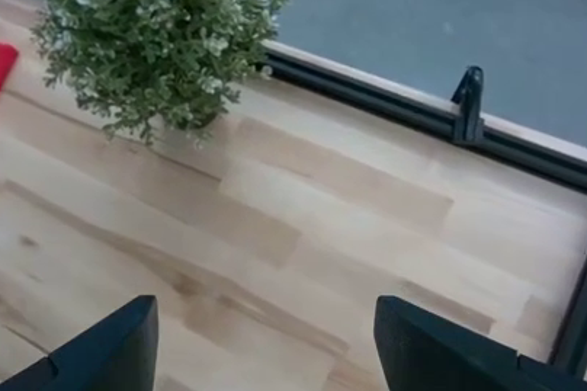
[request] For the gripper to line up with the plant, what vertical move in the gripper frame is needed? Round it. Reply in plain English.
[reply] 7 cm up.
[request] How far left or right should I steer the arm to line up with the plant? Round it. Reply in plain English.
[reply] Close to 7 cm left.
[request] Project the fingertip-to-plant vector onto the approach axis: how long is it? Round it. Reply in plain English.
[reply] Something like 27 cm.
